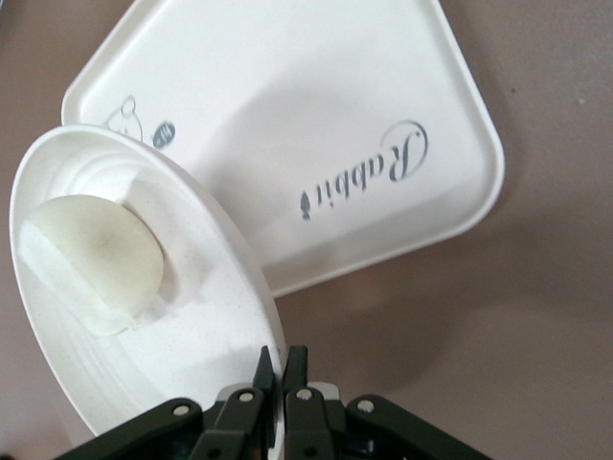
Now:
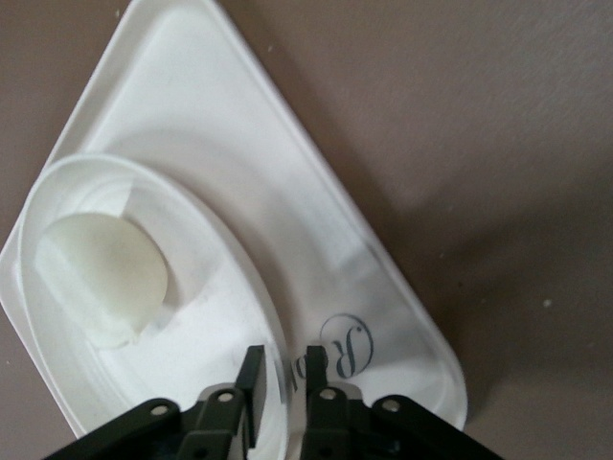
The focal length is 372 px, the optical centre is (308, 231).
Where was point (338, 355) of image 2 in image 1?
[394, 160]
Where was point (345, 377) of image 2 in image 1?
[395, 179]
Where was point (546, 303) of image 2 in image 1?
[583, 101]
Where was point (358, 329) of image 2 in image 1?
[417, 134]
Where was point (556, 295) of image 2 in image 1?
[594, 94]
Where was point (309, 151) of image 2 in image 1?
out of view
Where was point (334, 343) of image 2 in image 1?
[392, 149]
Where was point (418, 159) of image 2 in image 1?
out of view
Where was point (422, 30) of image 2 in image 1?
out of view
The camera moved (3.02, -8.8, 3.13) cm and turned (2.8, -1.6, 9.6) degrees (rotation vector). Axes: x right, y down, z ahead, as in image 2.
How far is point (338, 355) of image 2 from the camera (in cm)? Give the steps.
Same point in image 1: (394, 160)
Lens distortion: small
With the camera's turn undone = (394, 160) rotated by (-2.8, 1.6, -9.6) degrees = (393, 164)
Disparity in y = 164 − 355 = -191 px
Pixels from centre = 164 − 231 = -67 px
Depth = (focal length × move down − pixels from centre × move ahead) / disparity = (372 × (-8.8) − (-67) × 3.13) / (-191) = (-3273.6 − (-209.71)) / (-191) = -3063.89 / (-191) = 16.0 cm
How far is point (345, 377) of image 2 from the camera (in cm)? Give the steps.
Same point in image 1: (395, 179)
Lens distortion: small
With the camera's turn undone = (395, 179) rotated by (-2.8, 1.6, -9.6) degrees = (397, 182)
Disparity in y = 182 − 377 = -195 px
Pixels from centre = 182 − 231 = -49 px
Depth = (focal length × move down − pixels from centre × move ahead) / disparity = (372 × (-8.8) − (-49) × 3.13) / (-195) = (-3273.6 − (-153.37)) / (-195) = -3120.23 / (-195) = 16.0 cm
